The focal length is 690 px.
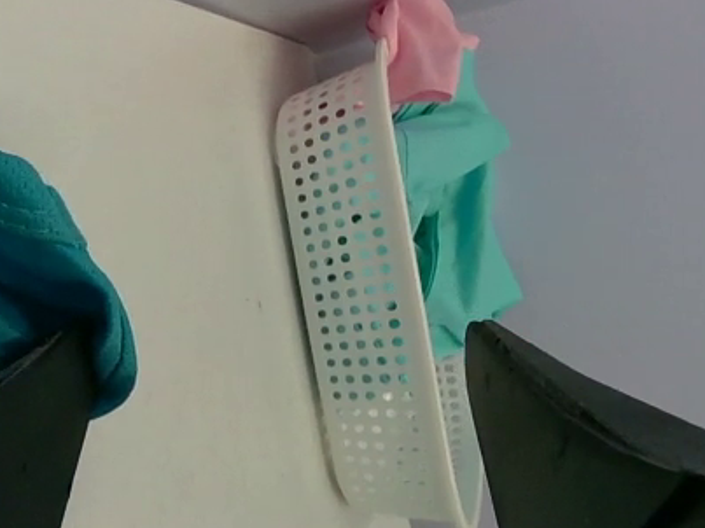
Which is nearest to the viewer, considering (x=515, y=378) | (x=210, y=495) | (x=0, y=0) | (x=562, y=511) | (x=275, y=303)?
(x=562, y=511)

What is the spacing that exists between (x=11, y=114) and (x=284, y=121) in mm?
256

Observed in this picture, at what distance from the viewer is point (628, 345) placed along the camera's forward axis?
0.68 m

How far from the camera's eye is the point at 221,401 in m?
0.33

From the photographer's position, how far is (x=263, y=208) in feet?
1.41

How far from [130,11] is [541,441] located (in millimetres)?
274

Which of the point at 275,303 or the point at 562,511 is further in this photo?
the point at 275,303

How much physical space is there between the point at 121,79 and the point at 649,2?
0.51 m

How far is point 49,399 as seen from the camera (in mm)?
118

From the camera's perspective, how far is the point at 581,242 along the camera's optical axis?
2.199 feet

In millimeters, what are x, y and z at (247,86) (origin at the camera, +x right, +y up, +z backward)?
(-67, 113, -434)

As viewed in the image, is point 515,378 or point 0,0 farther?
point 0,0

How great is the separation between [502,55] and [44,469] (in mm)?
612

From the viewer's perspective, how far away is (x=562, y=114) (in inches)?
25.58

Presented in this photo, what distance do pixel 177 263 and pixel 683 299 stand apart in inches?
20.70

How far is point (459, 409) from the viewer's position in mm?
637

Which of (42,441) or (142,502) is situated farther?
(142,502)

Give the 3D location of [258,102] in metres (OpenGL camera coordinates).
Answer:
(-0.062, 0.106, -0.448)

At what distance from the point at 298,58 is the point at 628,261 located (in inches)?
14.26

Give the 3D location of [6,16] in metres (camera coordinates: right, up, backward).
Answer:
(-0.115, 0.082, -0.218)

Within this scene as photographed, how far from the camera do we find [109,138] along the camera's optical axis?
270mm

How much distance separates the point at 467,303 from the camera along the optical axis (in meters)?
0.59

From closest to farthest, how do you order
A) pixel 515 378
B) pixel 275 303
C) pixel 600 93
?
pixel 515 378 → pixel 275 303 → pixel 600 93
